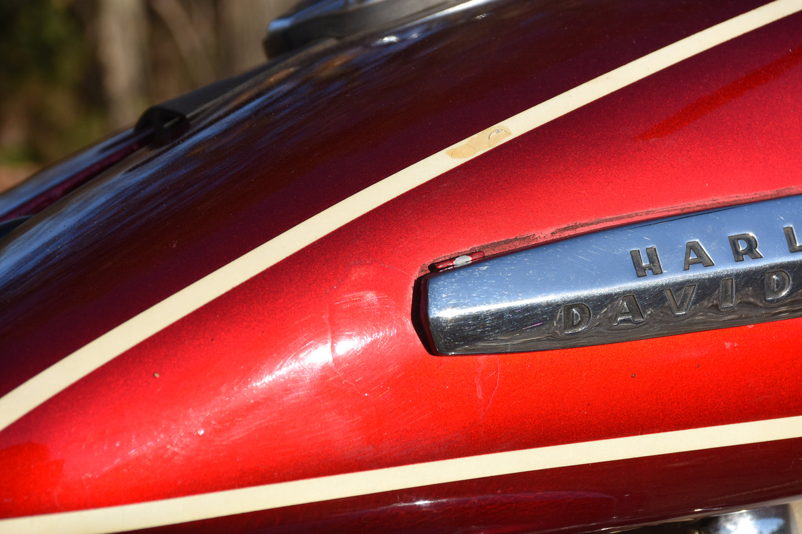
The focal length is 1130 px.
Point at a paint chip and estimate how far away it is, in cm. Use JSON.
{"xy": [480, 142], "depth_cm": 34.8}
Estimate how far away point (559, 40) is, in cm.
38.1
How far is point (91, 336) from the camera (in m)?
0.321
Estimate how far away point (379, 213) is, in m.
0.335
